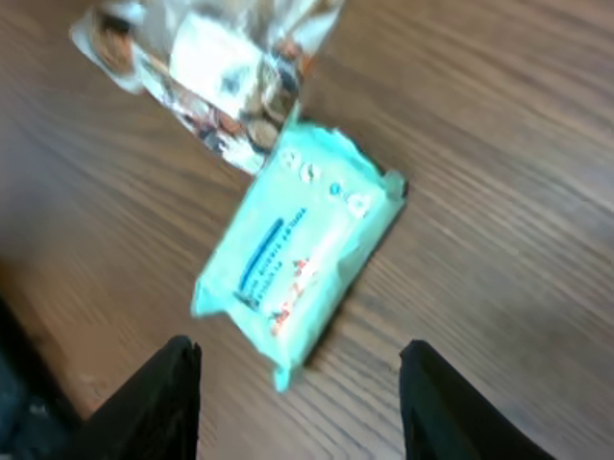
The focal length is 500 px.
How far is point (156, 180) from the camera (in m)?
0.337
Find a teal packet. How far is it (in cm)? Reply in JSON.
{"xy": [320, 206], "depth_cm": 23.9}
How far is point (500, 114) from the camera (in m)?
0.225
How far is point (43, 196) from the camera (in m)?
0.404
